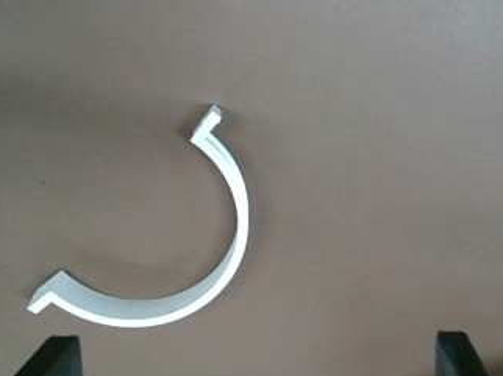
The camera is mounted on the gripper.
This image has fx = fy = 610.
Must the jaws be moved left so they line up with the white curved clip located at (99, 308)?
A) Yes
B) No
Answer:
A)
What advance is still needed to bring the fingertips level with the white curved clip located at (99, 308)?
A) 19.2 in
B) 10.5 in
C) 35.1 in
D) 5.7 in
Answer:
B)
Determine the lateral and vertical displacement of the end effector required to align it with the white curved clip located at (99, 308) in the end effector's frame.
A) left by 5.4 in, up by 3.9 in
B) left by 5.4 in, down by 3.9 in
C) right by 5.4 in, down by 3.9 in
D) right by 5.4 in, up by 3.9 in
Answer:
B)
